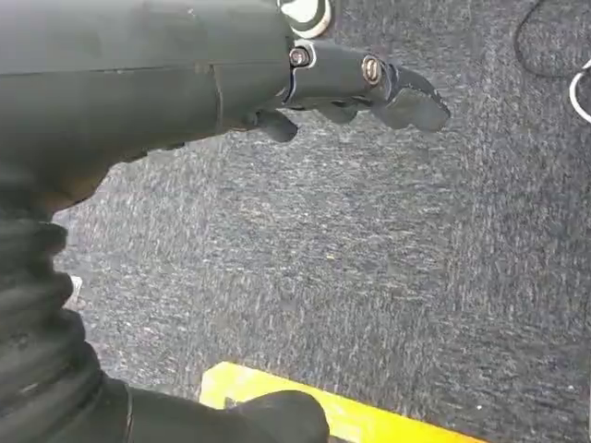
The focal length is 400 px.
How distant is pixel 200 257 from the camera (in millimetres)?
736

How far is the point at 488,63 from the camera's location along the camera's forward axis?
0.546m

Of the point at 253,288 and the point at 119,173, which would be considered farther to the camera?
the point at 119,173

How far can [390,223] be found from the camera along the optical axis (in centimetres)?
56.9

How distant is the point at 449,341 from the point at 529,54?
0.413 m

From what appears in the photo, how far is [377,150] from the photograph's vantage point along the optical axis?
60.5 centimetres

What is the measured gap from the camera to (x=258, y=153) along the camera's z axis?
722 mm

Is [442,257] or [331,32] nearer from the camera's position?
[442,257]

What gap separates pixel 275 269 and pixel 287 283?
0.032 metres

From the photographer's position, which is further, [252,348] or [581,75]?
[252,348]

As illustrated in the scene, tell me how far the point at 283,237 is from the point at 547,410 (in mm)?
431

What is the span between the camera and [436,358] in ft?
1.631

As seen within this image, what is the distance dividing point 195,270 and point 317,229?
250mm

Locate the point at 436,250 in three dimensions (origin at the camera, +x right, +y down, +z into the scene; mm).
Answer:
(194, 40, 527)

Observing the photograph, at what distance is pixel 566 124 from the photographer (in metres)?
0.476

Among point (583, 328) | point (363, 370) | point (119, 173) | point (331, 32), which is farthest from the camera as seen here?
point (119, 173)

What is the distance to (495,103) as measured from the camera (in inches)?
20.80

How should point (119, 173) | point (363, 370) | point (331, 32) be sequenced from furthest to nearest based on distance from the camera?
point (119, 173), point (331, 32), point (363, 370)

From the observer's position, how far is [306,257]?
62.7 centimetres

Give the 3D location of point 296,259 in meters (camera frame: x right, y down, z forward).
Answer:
(0.004, 0.061, 0.635)

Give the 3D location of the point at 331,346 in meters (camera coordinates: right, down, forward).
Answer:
(0.053, 0.183, 0.575)

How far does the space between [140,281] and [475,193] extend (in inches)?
24.69

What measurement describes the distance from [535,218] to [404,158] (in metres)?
0.199
